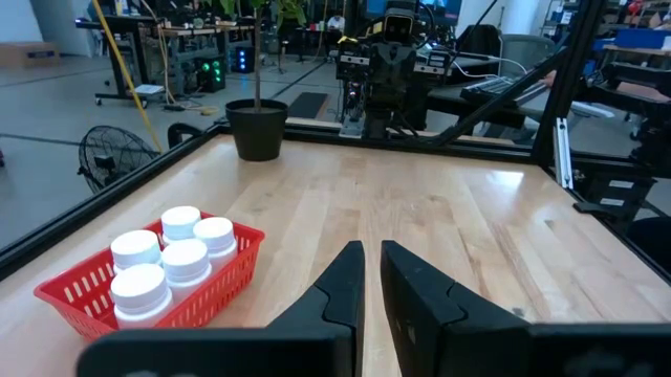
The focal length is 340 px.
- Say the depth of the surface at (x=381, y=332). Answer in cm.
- Depth: 30.9 centimetres.
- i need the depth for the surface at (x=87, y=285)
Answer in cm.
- 29.3 centimetres from the camera.
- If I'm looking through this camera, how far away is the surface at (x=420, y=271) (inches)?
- 3.2 inches from the camera.
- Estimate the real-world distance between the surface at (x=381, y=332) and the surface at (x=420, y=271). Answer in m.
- roughly 0.254 metres
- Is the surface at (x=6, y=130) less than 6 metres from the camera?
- yes
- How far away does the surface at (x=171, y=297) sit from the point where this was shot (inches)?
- Roughly 10.4 inches from the viewpoint.
